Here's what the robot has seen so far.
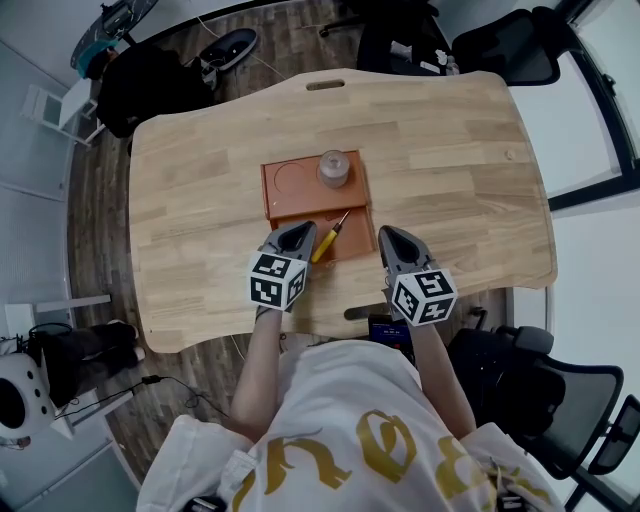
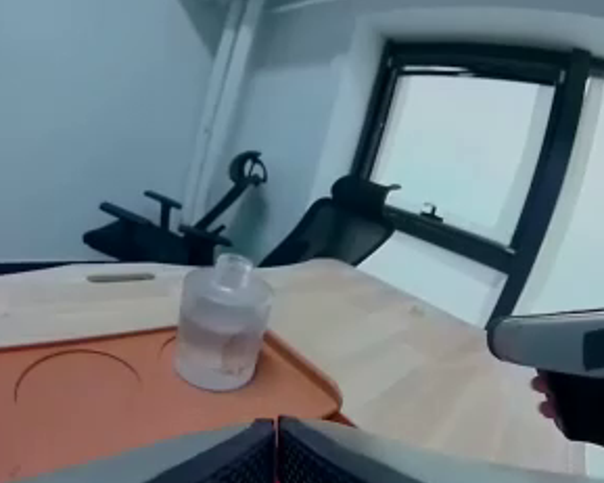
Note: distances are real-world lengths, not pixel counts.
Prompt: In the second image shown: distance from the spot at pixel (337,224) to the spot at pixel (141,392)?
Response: 1.15 meters

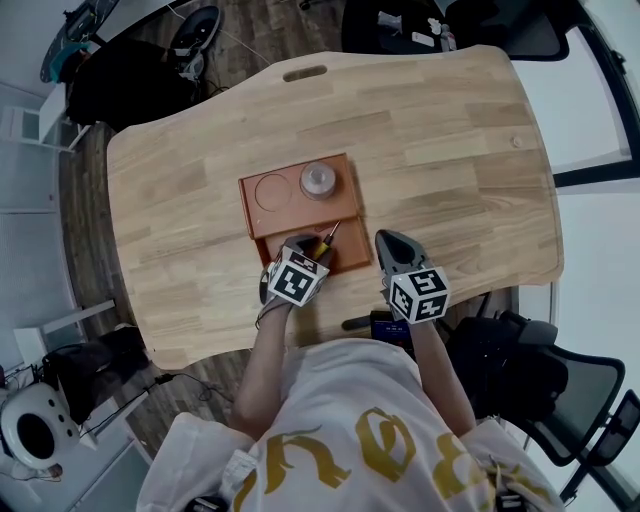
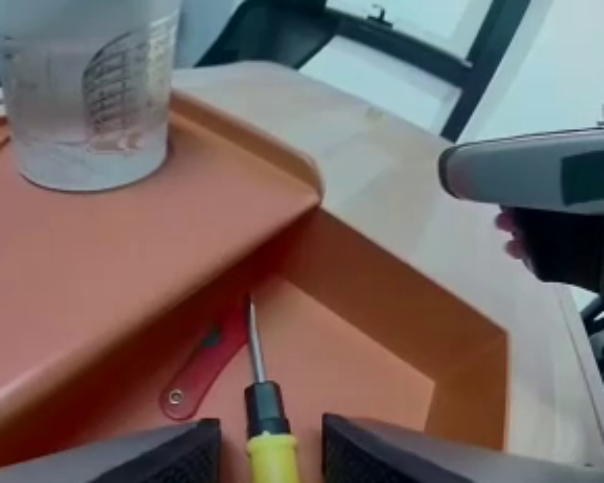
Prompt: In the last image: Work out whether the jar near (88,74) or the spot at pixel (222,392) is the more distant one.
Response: the spot at pixel (222,392)

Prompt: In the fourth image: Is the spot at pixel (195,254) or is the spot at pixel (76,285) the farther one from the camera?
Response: the spot at pixel (195,254)

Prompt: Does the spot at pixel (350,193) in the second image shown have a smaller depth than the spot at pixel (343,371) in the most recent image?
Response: no

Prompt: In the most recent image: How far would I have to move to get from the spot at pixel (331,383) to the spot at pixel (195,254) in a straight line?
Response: 0.10 meters

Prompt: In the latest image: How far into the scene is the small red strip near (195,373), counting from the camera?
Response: 0.12 meters

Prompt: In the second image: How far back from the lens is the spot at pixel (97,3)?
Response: 1.31 meters

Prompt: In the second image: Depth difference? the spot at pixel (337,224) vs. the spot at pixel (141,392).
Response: 1.11 meters

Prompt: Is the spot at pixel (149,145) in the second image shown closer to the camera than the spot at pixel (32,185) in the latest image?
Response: no

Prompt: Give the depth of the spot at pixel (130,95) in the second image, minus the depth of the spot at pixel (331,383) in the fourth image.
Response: 1.49 meters

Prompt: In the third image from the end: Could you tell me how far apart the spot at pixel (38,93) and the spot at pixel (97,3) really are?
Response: 0.60 meters

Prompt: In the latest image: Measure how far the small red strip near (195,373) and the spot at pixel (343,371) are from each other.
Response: 0.08 meters

